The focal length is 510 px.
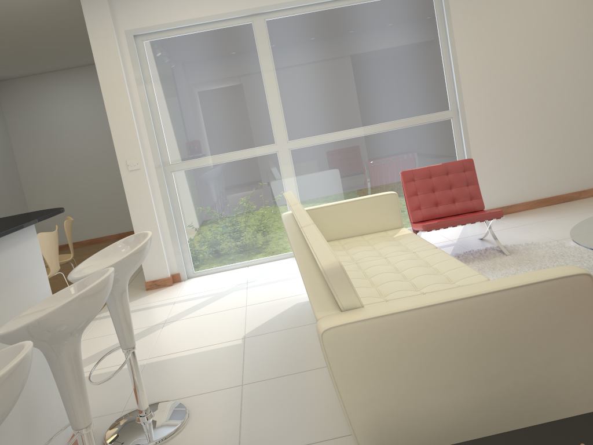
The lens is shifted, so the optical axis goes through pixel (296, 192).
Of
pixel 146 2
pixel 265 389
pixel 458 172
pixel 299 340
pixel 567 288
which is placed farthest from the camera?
pixel 146 2

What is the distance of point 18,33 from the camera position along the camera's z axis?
252 inches

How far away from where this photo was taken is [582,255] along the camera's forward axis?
402 cm

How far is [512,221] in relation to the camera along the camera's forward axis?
18.0ft

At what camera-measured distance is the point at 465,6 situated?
5533 mm

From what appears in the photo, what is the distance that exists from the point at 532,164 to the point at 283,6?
3270mm

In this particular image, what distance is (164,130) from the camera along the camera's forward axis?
5.48 metres

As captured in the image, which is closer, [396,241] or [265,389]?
[265,389]

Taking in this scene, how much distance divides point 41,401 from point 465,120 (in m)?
4.83

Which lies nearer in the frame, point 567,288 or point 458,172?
point 567,288

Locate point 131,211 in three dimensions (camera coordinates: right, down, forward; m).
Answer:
(-1.74, 0.21, 5.39)

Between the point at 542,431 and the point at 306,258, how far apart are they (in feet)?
4.48

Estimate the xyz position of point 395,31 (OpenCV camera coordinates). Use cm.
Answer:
(107, -174, 557)

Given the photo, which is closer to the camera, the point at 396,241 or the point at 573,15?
the point at 396,241

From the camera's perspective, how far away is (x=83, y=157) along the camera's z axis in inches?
368

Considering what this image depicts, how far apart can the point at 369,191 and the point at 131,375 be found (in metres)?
3.63

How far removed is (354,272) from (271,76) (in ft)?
9.64

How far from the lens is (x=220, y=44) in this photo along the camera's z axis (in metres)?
5.43

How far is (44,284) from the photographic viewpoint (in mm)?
2624

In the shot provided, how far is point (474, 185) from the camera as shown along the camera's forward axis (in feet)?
15.9

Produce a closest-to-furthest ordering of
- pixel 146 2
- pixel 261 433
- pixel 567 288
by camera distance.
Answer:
pixel 567 288 → pixel 261 433 → pixel 146 2

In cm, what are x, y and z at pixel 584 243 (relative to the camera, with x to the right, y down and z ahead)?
(174, 31, 309)

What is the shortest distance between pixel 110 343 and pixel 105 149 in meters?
5.99
